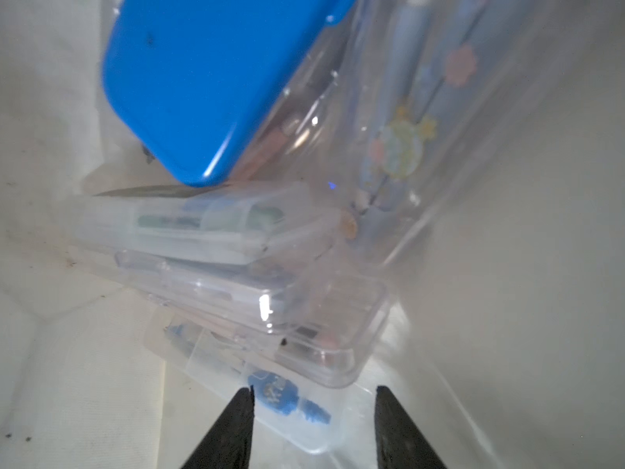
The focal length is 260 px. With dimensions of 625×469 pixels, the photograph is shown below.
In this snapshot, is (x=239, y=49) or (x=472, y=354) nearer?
(x=239, y=49)

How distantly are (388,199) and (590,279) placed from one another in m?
0.07

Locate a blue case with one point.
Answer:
(197, 88)

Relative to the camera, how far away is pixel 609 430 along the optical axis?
92 millimetres

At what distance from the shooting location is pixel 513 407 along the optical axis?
10.8 cm

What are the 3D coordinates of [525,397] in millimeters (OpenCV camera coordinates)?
(87, 62, 104)

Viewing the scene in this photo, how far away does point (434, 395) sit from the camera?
0.415 feet

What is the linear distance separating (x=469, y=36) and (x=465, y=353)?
0.370ft

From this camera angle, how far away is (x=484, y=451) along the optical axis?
119 mm

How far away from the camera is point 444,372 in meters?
0.12

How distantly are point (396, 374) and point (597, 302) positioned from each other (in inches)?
3.34

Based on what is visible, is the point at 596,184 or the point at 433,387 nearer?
the point at 596,184

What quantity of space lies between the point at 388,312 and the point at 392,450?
0.198 ft

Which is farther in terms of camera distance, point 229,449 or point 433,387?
point 433,387

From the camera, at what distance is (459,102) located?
9.3 centimetres

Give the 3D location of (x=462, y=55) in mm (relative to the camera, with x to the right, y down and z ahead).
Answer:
(50, -55, 89)

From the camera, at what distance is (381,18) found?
0.10m

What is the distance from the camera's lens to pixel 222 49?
0.237 ft
